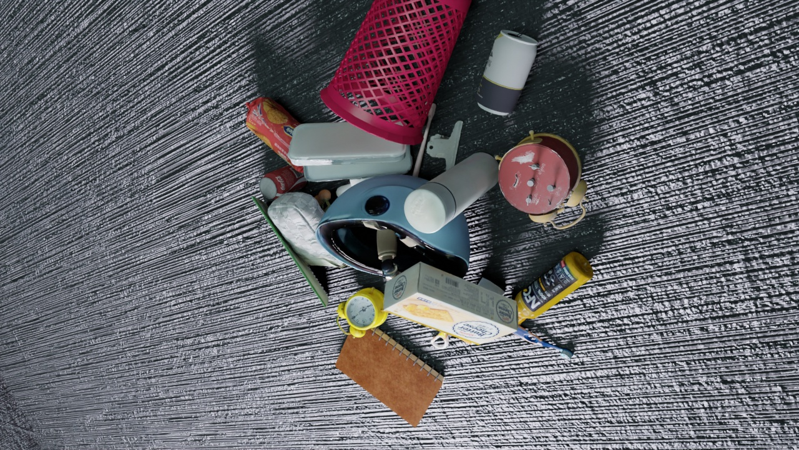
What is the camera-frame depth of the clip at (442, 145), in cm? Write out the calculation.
Edge pixels: (457, 121), (447, 169)
Actual span parallel to the image plane ≈ 8.5 cm
Apparent span = √((457 - 447)² + (169 - 121)²) = 49 px
Focal length ≈ 570 px
Distance = focal length · actual span / apparent span = 570 · 8.5 / 49 = 98.9 cm
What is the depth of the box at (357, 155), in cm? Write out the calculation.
Edge pixels: (287, 154), (409, 148)
Actual span parallel to the image plane ≈ 21.9 cm
Apparent span = √((409 - 287)² + (154 - 148)²) = 122 px
Distance = focal length · actual span / apparent span = 570 · 21.9 / 122 = 102.3 cm
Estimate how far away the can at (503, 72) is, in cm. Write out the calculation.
Edge pixels: (520, 33), (491, 113)
Actual span parallel to the image plane ≈ 12.9 cm
Apparent span = √((520 - 491)² + (113 - 33)²) = 85 px
Distance = focal length · actual span / apparent span = 570 · 12.9 / 85 = 86.5 cm
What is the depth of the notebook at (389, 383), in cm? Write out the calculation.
Edge pixels: (346, 337), (432, 401)
Actual span parallel to the image plane ≈ 23.1 cm
Apparent span = √((432 - 346)² + (401 - 337)²) = 107 px
Distance = focal length · actual span / apparent span = 570 · 23.1 / 107 = 123.1 cm
